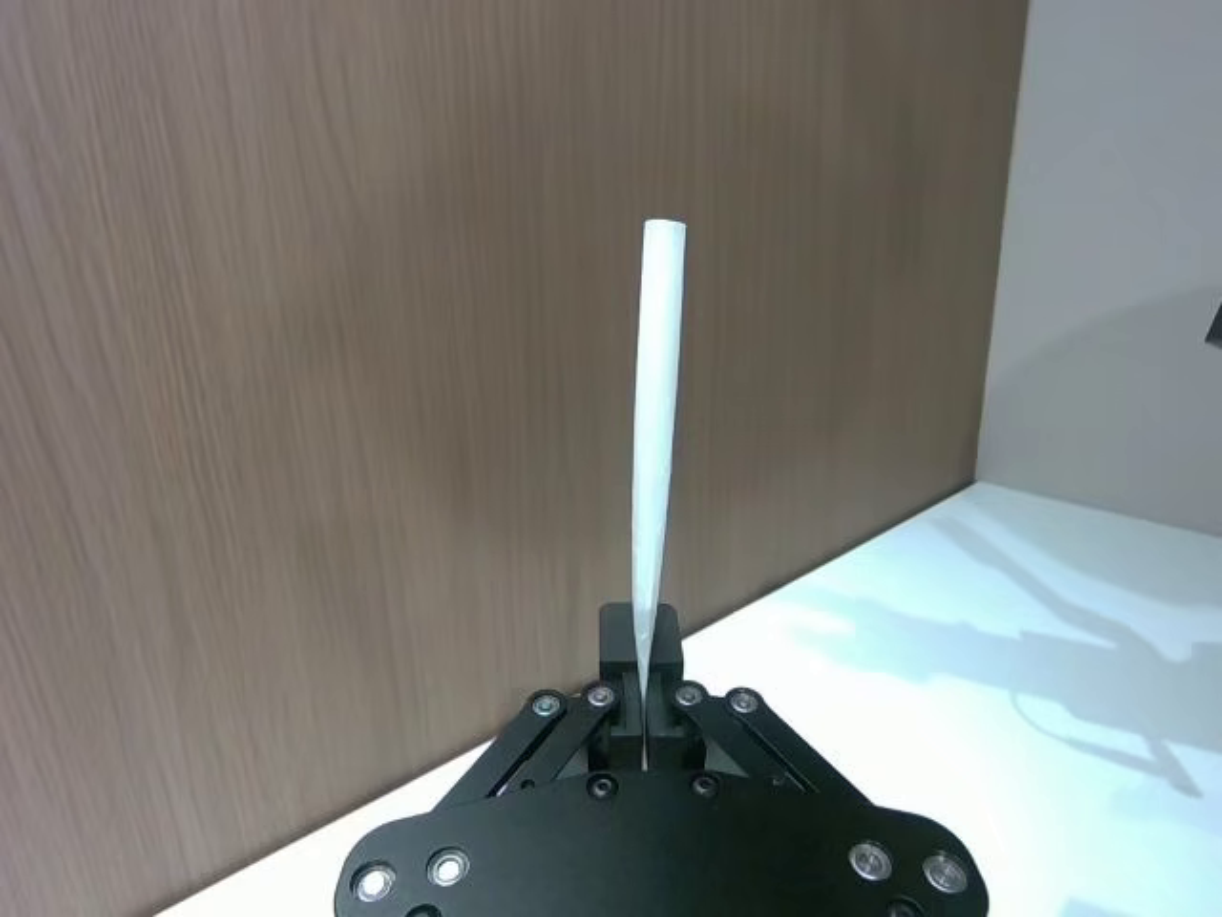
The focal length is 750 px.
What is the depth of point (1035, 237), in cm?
71.0
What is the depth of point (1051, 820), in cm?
37.2
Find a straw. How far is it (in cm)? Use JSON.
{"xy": [653, 480], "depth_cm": 15.7}
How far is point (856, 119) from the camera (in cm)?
54.1
